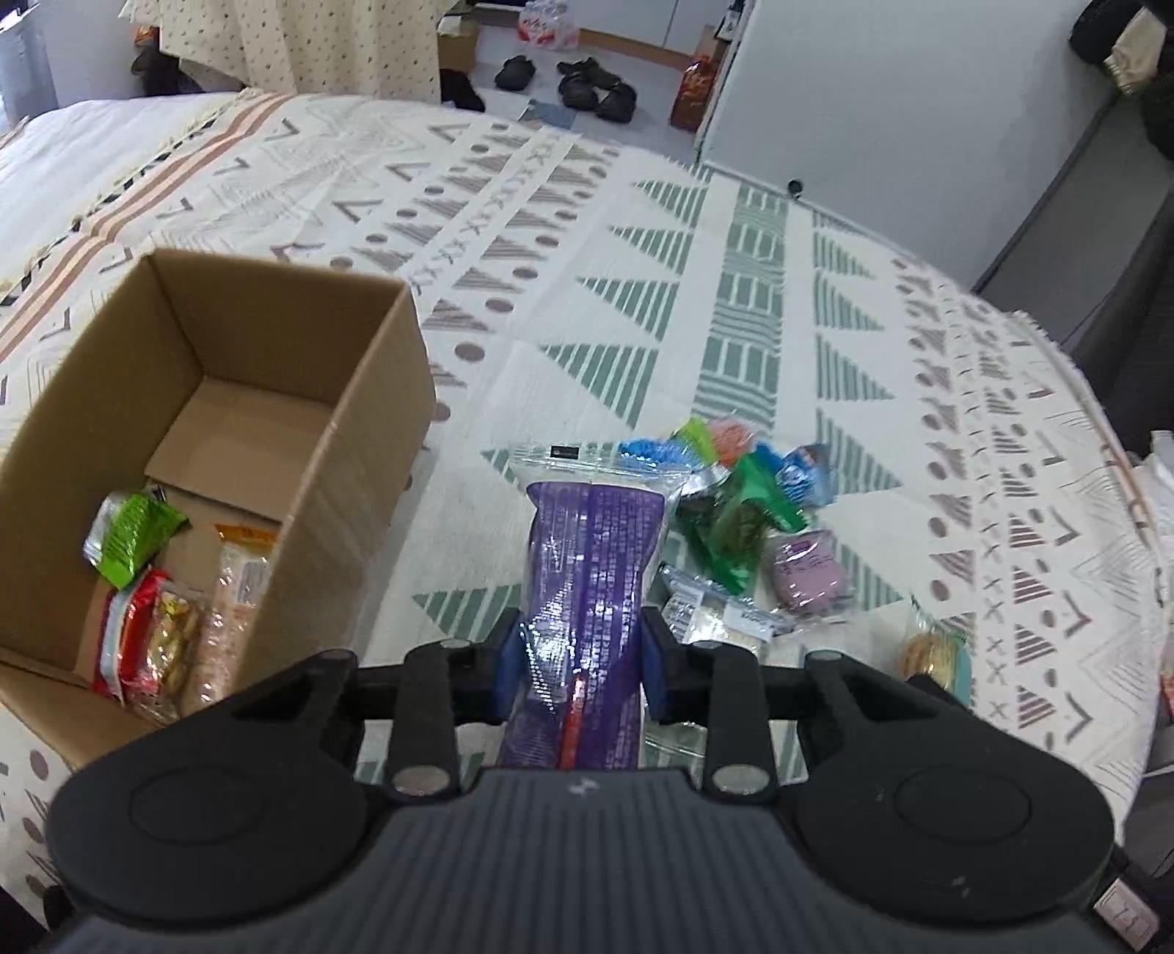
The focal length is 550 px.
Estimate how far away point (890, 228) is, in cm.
124.9
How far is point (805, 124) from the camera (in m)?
1.11
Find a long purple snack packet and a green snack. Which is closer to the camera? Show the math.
Long purple snack packet: at (593, 534), depth ≈ 15.0 cm
Green snack: at (695, 435), depth ≈ 27.4 cm
Depths: 15.0 < 27.4
Closer: long purple snack packet
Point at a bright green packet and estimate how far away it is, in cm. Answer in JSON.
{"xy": [144, 521], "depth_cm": 19.1}
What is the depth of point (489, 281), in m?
0.34
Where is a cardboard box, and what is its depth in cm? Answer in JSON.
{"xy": [271, 392], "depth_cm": 25.4}
